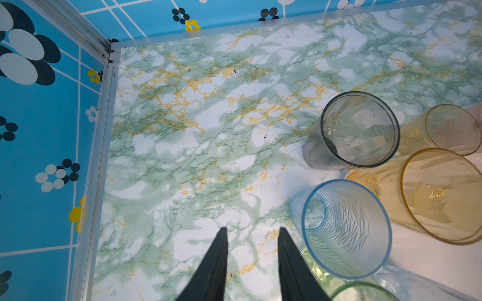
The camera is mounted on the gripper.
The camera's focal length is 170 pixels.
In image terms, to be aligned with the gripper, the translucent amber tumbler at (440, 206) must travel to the left.
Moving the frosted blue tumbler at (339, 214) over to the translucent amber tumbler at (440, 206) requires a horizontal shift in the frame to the right.
